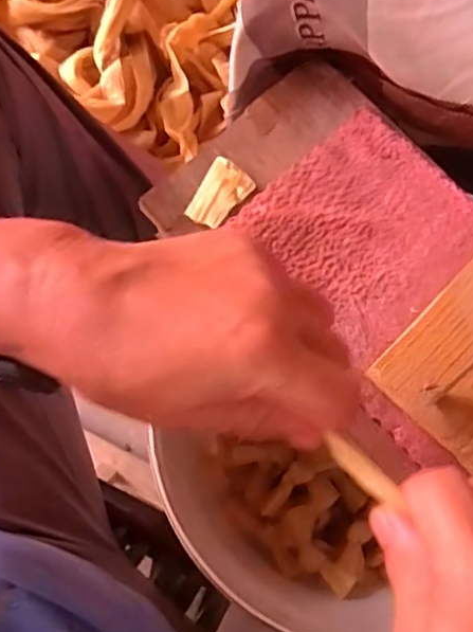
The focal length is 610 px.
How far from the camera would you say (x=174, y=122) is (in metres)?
0.688

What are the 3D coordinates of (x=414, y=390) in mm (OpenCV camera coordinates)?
(105, 44, 336)

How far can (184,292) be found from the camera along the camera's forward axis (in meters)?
0.227

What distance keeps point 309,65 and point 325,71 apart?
1.2 centimetres

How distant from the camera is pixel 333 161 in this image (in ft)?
1.307

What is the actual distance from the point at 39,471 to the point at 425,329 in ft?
0.860

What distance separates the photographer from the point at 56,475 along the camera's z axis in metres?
0.415

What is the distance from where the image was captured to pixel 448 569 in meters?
0.191

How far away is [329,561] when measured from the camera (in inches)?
18.45

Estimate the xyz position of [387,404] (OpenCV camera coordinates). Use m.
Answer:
(0.093, 0.055, 0.352)

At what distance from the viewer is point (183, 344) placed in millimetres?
216

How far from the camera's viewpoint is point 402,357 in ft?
1.118

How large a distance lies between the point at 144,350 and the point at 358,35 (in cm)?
25.4

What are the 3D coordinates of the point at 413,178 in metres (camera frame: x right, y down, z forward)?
(0.117, -0.086, 0.387)

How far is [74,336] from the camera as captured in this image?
22.4cm

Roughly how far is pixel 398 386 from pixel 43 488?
238mm
